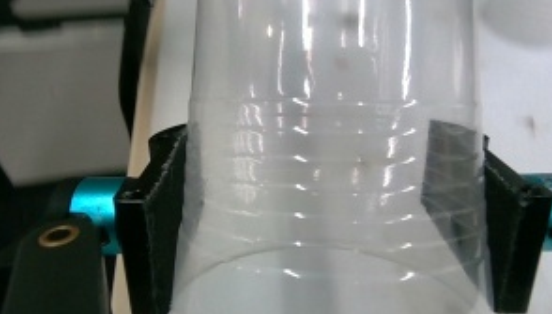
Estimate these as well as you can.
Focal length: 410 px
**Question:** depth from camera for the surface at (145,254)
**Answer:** Estimated at 3.0 inches.

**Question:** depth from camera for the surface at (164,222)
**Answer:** Estimated at 3.1 inches.

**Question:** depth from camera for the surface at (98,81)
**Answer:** Estimated at 50.8 inches.

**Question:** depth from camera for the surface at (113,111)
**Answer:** Estimated at 47.4 inches.

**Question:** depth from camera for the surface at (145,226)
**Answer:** Estimated at 2.9 inches.

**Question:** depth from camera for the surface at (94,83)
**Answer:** Estimated at 50.7 inches.

